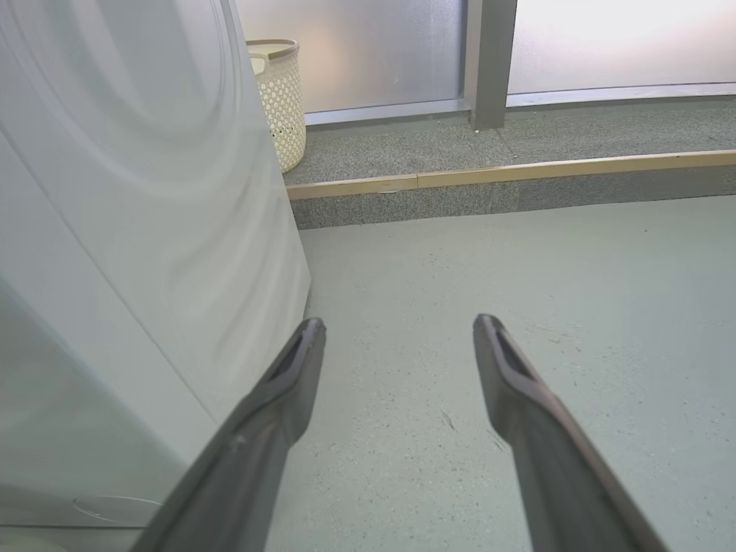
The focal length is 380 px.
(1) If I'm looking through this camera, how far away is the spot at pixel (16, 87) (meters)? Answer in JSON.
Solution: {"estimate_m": 0.200}
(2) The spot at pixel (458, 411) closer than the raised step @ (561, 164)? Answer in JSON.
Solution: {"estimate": true}
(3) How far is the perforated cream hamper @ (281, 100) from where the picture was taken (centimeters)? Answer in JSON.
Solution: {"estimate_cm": 82.5}
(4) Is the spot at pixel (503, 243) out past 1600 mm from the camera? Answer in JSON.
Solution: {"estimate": false}
